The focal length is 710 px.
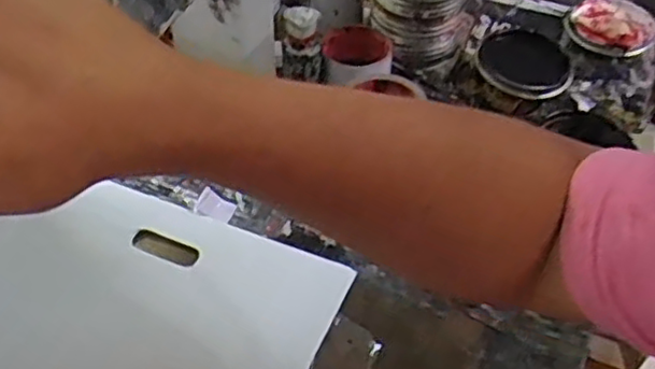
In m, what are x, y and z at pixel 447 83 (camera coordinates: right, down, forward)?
(0.140, -0.118, 0.839)

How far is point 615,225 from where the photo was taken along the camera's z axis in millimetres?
329

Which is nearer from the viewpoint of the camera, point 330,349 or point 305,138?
point 305,138

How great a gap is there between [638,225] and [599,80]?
59.8 centimetres

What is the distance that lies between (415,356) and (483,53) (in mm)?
401

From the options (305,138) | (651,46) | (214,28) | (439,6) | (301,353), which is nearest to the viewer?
(305,138)

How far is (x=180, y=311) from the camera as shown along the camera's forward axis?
0.637 meters

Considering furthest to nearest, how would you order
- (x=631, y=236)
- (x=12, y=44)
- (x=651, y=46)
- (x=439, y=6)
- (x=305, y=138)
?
1. (x=651, y=46)
2. (x=439, y=6)
3. (x=631, y=236)
4. (x=305, y=138)
5. (x=12, y=44)

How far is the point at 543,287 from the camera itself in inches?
14.16

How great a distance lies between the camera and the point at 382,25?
82.8cm

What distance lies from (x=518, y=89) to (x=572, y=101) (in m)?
0.074

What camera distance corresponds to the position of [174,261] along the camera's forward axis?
2.168 feet

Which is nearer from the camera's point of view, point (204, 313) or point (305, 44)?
point (204, 313)

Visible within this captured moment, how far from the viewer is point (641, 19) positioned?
3.063ft

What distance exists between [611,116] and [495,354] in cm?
36.8

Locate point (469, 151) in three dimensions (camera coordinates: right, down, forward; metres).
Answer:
(0.061, -0.014, 0.309)

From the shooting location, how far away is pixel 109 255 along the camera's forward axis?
2.155 feet

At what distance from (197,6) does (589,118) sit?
463 mm

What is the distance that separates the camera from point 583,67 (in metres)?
0.885

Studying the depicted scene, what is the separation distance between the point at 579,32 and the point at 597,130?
5.76 inches

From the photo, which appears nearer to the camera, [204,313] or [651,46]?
[204,313]

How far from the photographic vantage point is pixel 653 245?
0.321 metres

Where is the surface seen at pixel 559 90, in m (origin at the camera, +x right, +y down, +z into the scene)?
(0.257, -0.104, 0.806)
